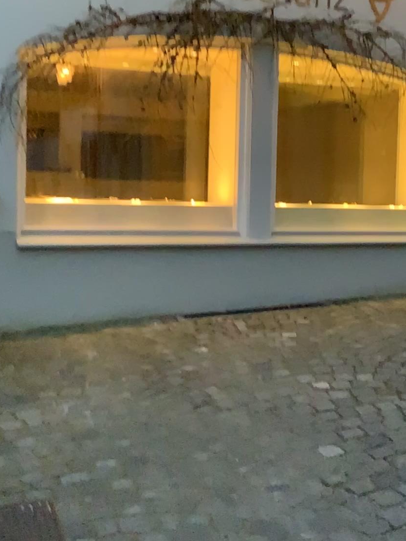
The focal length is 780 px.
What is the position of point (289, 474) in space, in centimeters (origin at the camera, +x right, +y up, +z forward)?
(31, -72, 283)

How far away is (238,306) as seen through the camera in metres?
5.02

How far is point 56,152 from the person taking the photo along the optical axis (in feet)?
16.2

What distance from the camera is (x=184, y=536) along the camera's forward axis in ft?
7.97

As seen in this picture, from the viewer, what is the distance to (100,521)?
252 cm

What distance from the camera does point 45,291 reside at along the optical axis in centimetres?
484

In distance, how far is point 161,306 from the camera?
496cm

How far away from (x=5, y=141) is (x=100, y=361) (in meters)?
1.52

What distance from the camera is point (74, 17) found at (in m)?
4.67

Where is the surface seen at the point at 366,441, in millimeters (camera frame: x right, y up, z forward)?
(640, -665, 3069)

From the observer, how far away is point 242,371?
390cm

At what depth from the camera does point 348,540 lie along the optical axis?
2400mm

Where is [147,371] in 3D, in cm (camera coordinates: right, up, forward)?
(-27, -50, 391)
